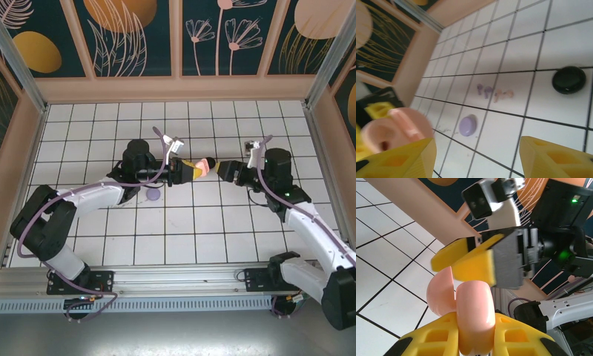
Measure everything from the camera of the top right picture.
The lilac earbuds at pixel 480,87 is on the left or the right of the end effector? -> right
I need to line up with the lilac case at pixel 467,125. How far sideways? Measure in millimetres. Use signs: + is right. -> -19
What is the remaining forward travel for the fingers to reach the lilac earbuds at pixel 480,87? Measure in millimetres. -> 297
